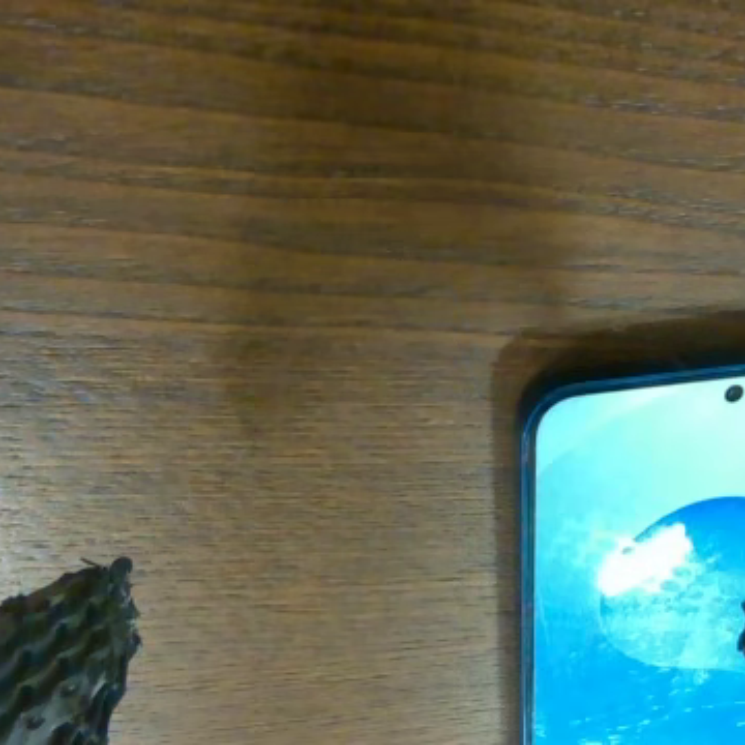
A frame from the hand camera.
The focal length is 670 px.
> How much further along its pointing direction must the tool tip go to reach the level of the phone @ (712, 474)?
3.3 cm.
> Verify: TCP axis passes within 3.1 cm of the phone.
No.
